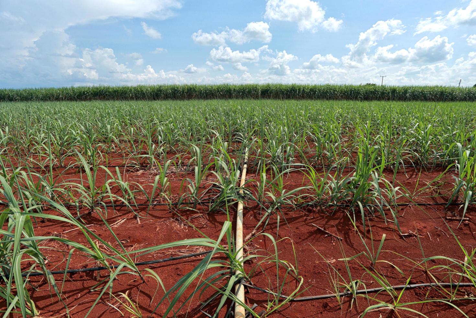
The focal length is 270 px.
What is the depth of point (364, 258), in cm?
226.2
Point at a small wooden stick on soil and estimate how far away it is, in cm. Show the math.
Pixel: (327, 232)
Edge pixels: (311, 223), (342, 239)
Apparent span = sqrt((342 - 311)^2 + (239 - 223)^2) = 35 px
True span ≈ 32.9 cm
Depth = focal length * true span / apparent span = 270 * 32.9 / 35 = 253.8 cm
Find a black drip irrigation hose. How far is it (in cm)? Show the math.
Pixel: (115, 266)
Edge pixels: (23, 276), (211, 251)
Apparent span = sqrt((211 - 23)^2 + (276 - 251)^2) = 190 px
True span ≈ 150.5 cm
Depth = focal length * true span / apparent span = 270 * 150.5 / 190 = 213.9 cm
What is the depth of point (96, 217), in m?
2.851
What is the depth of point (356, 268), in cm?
215.7
